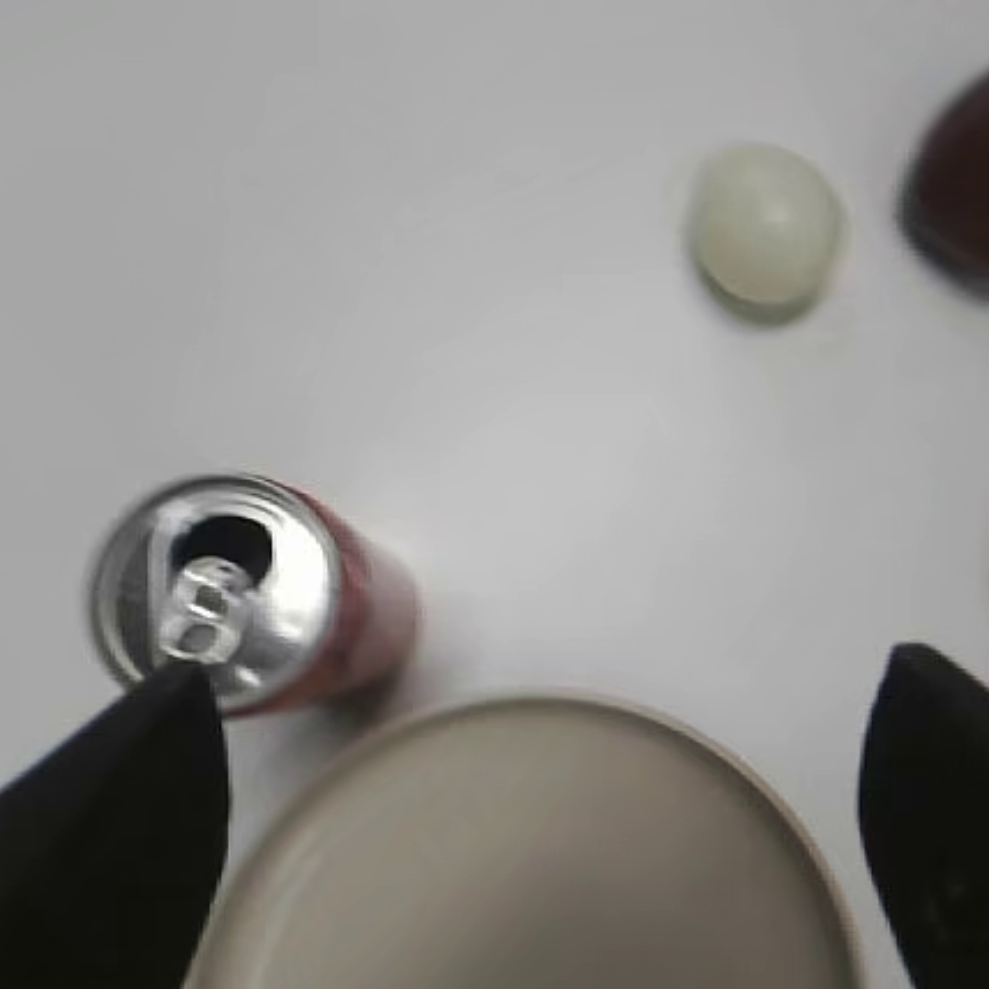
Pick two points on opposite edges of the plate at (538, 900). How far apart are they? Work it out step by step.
Physical size ≈ 18.5 cm
Opposite edges: (229, 901), (837, 901)
Apparent size = 837 − 229 = 608 px
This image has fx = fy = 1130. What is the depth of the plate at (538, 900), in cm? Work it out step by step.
Depth = focal length × physical size ÷ apparent size = 1130 × 18.5 ÷ 608 = 34.4 cm
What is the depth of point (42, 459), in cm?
39.7
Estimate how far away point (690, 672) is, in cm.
37.5
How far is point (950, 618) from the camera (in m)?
0.373
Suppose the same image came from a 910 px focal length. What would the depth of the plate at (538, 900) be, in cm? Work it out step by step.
Depth = focal length × physical size ÷ apparent size = 910 × 18.5 ÷ 608 = 27.7 cm
